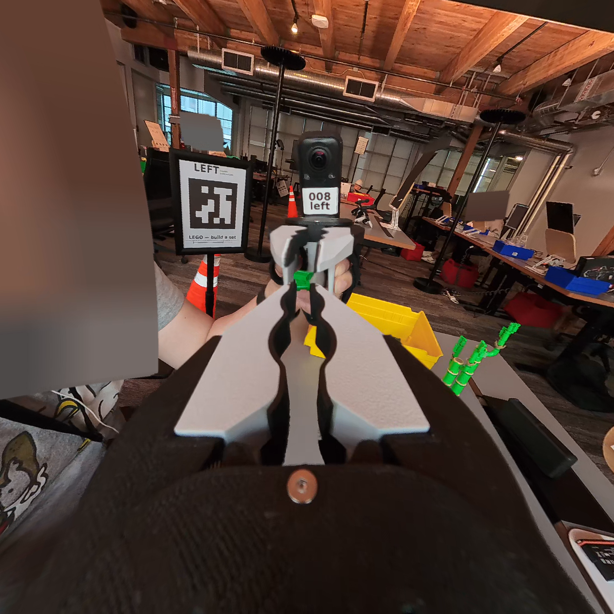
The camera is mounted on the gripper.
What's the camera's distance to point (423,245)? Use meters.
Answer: ~4.95 m
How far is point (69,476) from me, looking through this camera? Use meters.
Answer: ~0.31 m
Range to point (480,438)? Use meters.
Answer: ~0.06 m
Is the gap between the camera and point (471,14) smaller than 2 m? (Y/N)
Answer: N
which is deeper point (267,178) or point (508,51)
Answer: point (508,51)
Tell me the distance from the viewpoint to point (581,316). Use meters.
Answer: ~2.40 m
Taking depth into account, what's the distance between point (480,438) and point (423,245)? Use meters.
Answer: ~5.49 m
